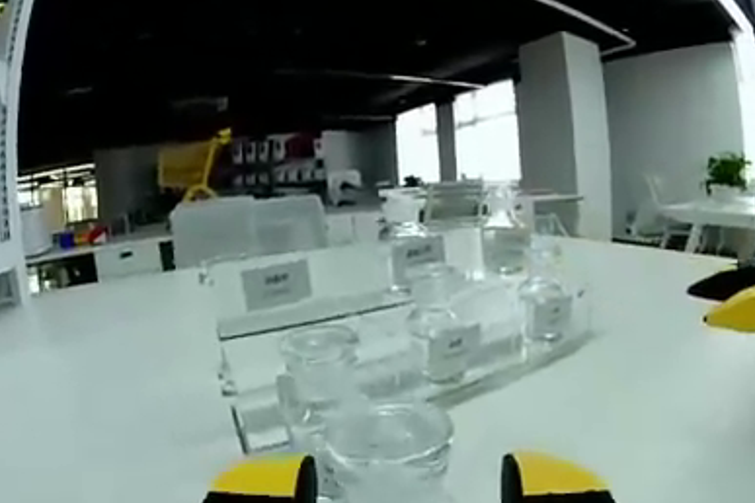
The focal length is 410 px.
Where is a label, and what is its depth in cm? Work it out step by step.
Position in the image: (283, 283)
Opposite edges: (244, 292), (310, 279)
Apparent size = sqrt((310 - 244)^2 + (292 - 279)^2) = 67 px
Real size ≈ 4.8 cm
Depth = focal length * real size / apparent size = 410 * 4.8 / 67 = 29.4 cm
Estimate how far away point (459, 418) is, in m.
0.267
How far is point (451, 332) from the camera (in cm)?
30.4
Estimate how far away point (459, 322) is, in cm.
31.3
